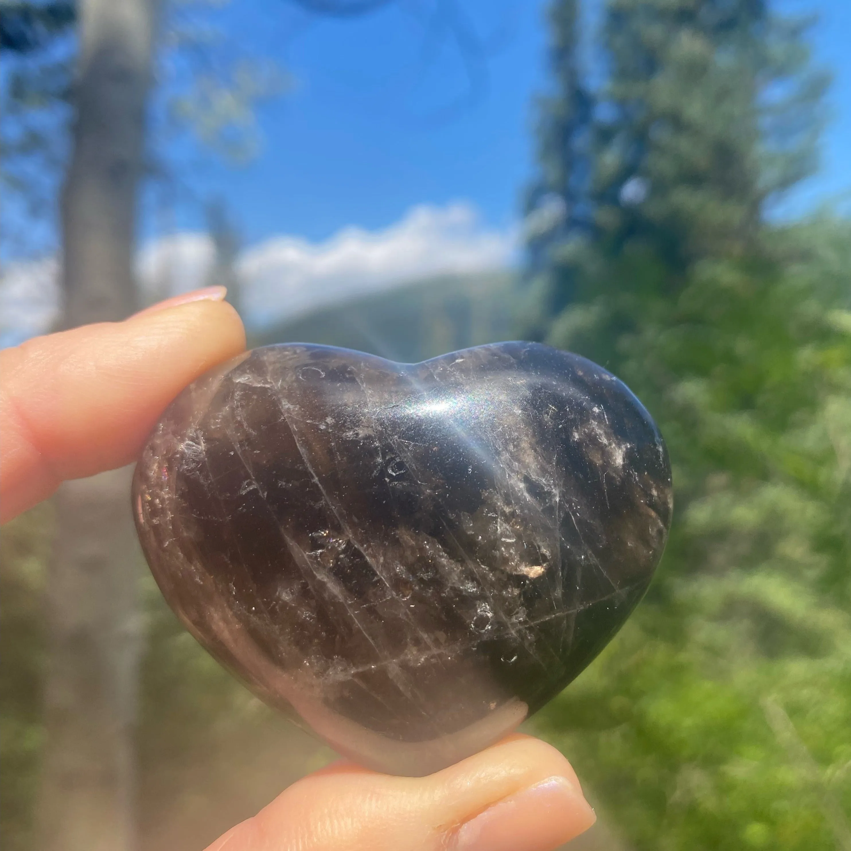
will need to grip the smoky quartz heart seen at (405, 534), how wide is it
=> 5.8 centimeters
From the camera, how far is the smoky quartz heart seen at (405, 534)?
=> 8.7 centimeters
